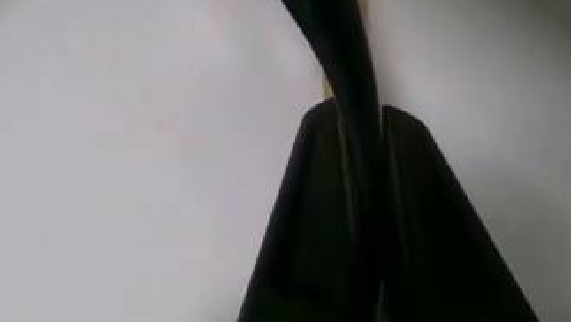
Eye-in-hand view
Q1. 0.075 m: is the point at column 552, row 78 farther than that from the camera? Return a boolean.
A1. True

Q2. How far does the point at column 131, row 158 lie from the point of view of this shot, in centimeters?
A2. 16.6 cm, roughly.

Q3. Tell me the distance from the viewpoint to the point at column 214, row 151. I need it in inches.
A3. Looks like 6.4 in.

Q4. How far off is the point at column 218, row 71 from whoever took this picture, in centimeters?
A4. 16.7 cm from the camera.

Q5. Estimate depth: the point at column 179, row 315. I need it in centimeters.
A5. The camera is 15.4 cm from the point at column 179, row 315.

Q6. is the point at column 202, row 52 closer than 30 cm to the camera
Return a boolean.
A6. True

